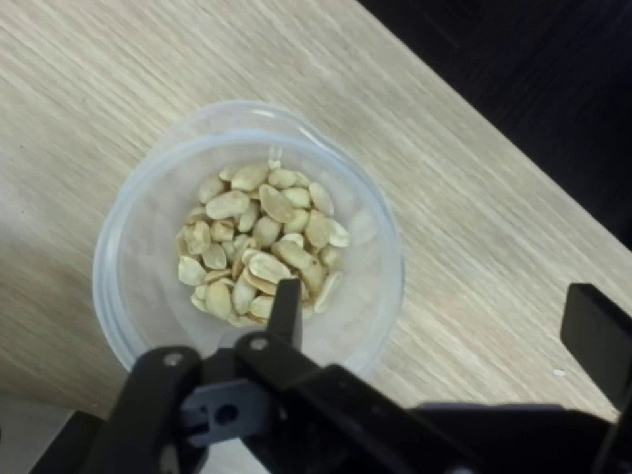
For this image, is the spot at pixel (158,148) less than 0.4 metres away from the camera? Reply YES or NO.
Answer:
YES
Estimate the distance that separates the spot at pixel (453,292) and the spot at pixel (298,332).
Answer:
0.11 metres
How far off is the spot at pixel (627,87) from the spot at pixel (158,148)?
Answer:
1.07 metres
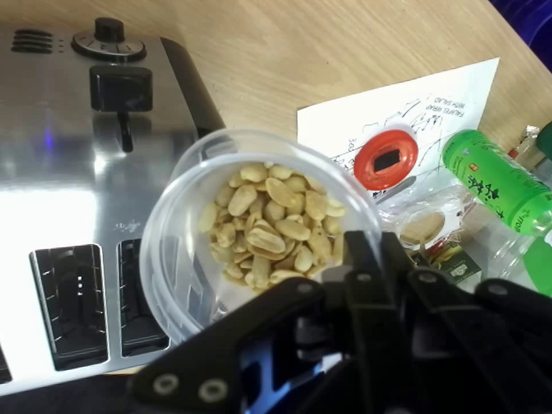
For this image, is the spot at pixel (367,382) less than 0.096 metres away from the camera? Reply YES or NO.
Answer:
YES
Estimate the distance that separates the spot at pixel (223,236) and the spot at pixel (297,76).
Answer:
0.31 metres
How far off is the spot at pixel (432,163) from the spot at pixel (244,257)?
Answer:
0.53 metres
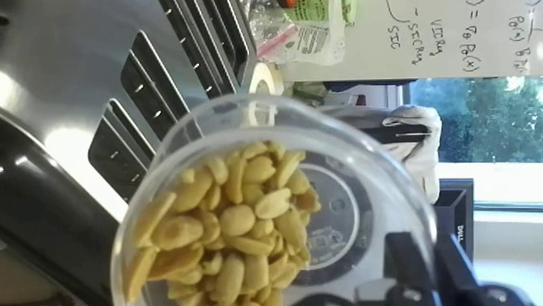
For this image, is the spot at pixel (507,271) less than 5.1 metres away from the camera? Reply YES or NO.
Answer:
YES
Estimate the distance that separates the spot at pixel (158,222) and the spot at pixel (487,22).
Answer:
1.18 metres
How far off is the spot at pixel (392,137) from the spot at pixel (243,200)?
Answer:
3.23 metres
